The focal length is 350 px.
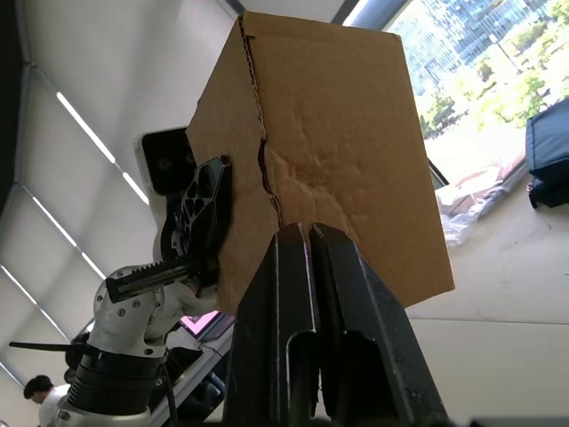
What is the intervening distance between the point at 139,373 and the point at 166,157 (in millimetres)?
161

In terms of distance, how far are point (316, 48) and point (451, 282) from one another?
0.332 feet

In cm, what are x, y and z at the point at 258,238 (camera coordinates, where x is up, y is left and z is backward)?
(-1.0, 1.0, -12.6)

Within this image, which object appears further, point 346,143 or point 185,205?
point 185,205

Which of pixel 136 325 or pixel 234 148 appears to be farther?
pixel 136 325

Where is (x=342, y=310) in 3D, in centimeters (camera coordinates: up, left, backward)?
(-1.8, -1.0, -6.4)

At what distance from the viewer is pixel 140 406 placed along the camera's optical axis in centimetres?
26.2

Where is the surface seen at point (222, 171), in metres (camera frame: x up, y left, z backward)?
(0.016, 0.025, -0.139)

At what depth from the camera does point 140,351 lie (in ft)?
0.84

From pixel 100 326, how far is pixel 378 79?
0.25 meters

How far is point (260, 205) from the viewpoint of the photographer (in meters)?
0.12

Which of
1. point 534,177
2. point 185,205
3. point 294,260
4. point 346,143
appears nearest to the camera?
point 294,260

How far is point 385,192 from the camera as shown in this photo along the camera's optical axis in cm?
12.6

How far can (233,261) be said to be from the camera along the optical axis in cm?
15.9

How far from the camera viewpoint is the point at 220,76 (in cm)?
13.4

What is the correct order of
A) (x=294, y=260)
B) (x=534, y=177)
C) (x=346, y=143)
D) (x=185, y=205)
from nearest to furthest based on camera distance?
(x=294, y=260)
(x=346, y=143)
(x=185, y=205)
(x=534, y=177)

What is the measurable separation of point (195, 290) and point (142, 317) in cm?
8.5

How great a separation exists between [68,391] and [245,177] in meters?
0.24

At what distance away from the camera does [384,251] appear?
0.12 metres

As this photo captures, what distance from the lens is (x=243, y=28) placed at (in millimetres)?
108

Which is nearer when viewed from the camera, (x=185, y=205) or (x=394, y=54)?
(x=394, y=54)

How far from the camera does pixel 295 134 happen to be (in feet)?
0.36
